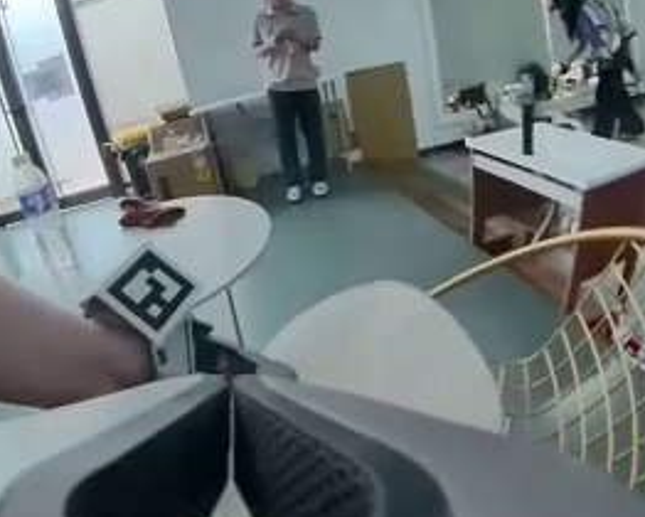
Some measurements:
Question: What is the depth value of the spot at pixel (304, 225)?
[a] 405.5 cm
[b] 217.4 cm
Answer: b

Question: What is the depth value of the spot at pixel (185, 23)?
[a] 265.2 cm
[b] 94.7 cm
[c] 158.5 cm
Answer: a

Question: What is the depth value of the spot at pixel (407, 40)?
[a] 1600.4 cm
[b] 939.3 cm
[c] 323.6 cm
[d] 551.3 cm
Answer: c

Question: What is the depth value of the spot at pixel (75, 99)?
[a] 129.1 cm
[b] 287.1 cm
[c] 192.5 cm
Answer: b

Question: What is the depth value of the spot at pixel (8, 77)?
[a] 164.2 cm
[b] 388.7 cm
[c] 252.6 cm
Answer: c

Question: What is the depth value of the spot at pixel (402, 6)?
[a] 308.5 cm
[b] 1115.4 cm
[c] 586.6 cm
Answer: a

